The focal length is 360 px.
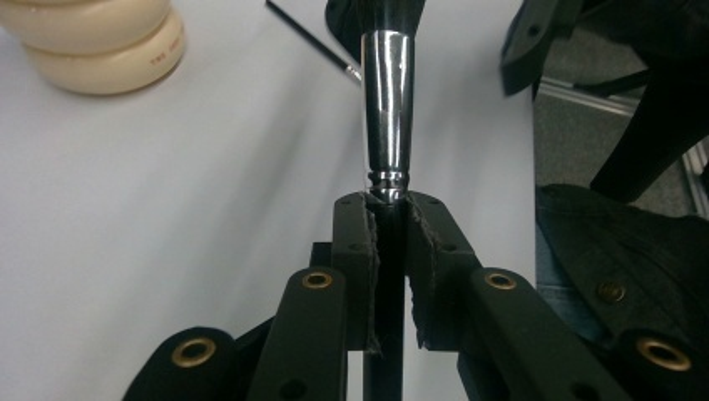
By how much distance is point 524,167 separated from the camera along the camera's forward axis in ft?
0.847

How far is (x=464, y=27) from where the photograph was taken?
0.337 metres

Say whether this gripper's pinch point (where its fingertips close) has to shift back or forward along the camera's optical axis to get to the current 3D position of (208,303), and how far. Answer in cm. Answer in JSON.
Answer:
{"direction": "forward", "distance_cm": 7.7}

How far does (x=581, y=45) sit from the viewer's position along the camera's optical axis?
4.634 feet

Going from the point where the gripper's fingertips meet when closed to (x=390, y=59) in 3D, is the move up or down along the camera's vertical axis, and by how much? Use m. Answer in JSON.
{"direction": "up", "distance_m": 0.043}

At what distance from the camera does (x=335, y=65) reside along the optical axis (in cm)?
29.3

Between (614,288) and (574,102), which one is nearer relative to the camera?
(614,288)

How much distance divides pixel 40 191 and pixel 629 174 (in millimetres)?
542

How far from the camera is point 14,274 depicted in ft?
0.618

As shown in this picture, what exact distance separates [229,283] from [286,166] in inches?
3.27

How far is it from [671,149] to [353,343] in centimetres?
45.3

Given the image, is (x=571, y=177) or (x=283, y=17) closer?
(x=283, y=17)

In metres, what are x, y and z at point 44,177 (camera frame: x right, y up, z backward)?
(-0.188, 0.014, -0.218)

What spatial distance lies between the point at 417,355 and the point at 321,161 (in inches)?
5.21

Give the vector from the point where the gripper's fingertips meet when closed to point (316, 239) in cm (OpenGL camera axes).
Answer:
(-3.2, -1.5, -10.1)

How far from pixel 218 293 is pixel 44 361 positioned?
3.20 inches

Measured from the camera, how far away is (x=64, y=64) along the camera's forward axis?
22.9 cm

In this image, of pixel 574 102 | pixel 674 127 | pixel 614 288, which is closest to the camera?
pixel 614 288

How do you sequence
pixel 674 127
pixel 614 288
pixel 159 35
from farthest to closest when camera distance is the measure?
pixel 674 127 > pixel 614 288 > pixel 159 35

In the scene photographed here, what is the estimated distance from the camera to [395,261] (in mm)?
91

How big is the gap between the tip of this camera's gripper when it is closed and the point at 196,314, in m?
0.128

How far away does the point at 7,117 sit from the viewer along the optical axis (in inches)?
9.34

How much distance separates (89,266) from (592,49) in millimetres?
1736

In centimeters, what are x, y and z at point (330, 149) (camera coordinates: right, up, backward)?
(-1.7, 3.5, -24.9)

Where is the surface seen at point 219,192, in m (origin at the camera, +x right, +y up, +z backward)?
(-0.083, 0.005, -0.224)

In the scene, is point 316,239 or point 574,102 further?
point 574,102

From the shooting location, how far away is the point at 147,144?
0.237 meters
